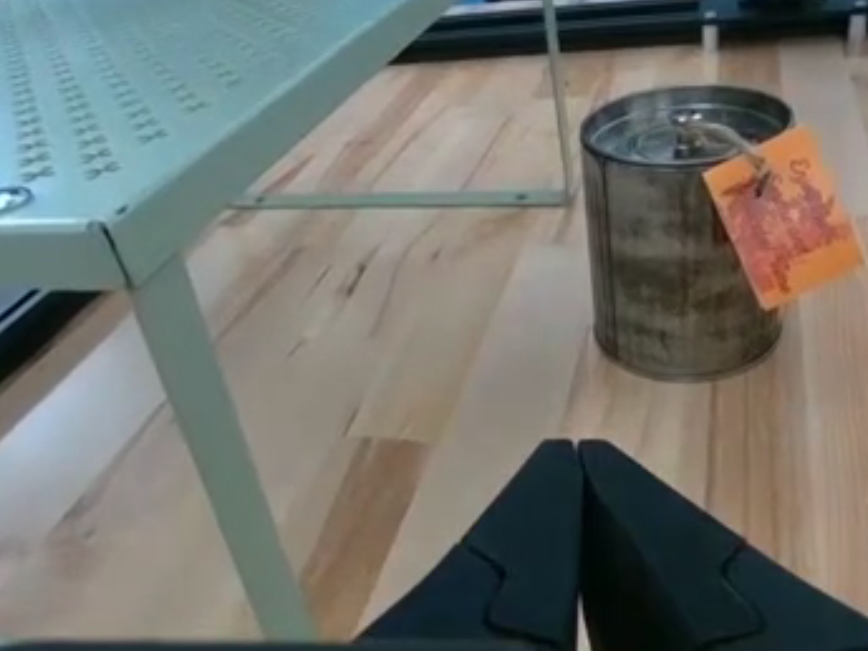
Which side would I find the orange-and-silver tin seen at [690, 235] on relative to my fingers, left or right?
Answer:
right
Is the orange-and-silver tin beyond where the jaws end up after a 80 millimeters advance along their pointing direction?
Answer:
yes
